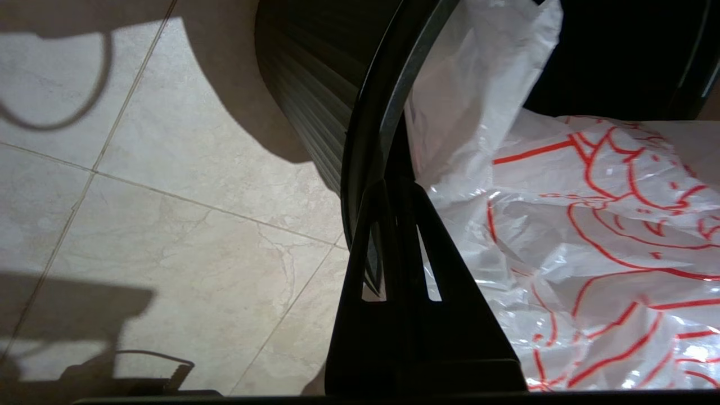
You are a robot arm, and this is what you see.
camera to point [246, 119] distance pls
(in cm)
It's 38.7 cm away.
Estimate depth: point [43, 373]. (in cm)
Maybe 43.7 cm.
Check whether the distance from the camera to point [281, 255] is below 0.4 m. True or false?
false
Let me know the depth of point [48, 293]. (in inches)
Estimated at 15.3 in.
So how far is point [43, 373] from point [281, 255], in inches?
Best guess: 11.9 in.
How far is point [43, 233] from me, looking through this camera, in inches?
It's 14.0 in away.
